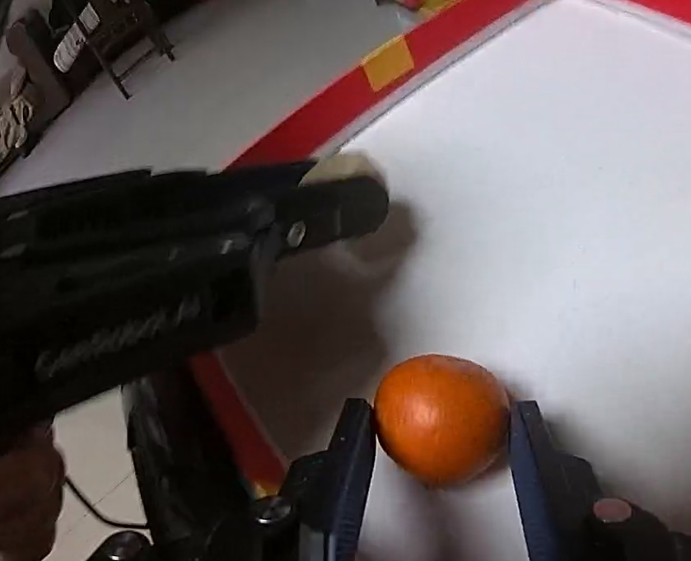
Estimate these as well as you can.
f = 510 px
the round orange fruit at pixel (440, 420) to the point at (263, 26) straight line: 2.796 meters
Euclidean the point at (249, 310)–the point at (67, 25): 3.881 meters
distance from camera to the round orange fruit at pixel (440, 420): 0.111 meters
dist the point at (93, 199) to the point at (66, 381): 0.086 meters
